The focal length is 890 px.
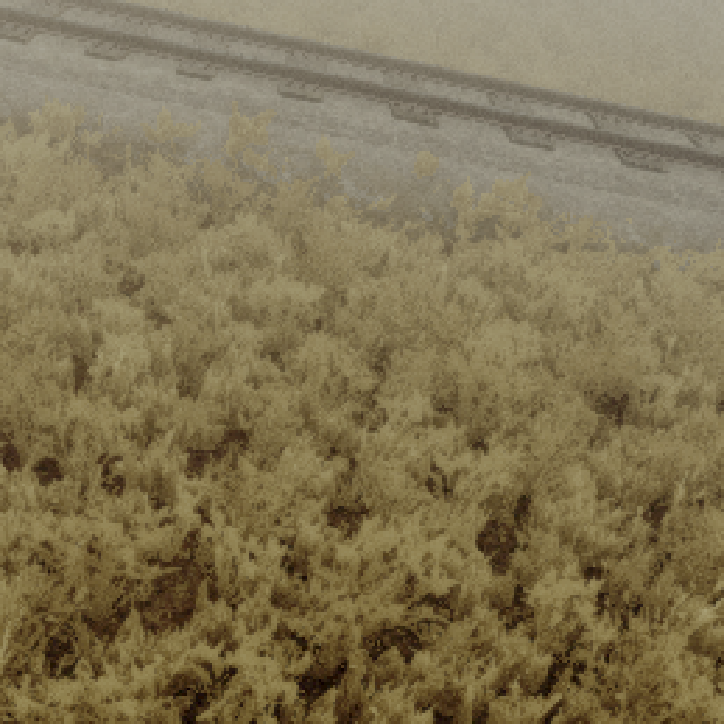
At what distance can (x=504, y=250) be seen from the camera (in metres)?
8.49

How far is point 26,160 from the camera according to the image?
27.8 ft

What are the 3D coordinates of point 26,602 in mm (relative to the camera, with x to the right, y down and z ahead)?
(-1477, 1054, 3666)

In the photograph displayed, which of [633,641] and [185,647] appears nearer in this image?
[185,647]

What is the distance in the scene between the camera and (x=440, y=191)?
9993 millimetres

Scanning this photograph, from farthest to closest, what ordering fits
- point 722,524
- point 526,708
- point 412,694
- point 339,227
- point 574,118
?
point 574,118, point 339,227, point 722,524, point 526,708, point 412,694

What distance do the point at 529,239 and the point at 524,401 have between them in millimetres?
2977

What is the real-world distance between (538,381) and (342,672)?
3223 mm

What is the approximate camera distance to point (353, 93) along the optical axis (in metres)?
11.4

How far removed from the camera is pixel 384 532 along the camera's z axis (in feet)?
15.0

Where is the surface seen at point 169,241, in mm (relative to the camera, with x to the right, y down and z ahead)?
(-1731, -1019, 7969)

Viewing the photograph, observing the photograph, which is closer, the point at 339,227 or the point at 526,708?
the point at 526,708

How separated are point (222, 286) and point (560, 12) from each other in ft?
56.9

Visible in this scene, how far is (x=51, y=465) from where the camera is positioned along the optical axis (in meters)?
5.35

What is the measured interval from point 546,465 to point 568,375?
1.13 m

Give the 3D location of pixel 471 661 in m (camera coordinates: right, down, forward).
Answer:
(0.55, 1.55, 4.52)

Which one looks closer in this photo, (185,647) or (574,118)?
(185,647)

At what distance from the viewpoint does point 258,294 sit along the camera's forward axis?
7.20 m

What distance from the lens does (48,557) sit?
4254 mm

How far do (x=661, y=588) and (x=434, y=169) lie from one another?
5.91 metres

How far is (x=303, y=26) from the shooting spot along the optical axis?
14.8 m

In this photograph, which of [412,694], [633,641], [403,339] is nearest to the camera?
[412,694]

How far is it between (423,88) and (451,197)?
9.94 feet
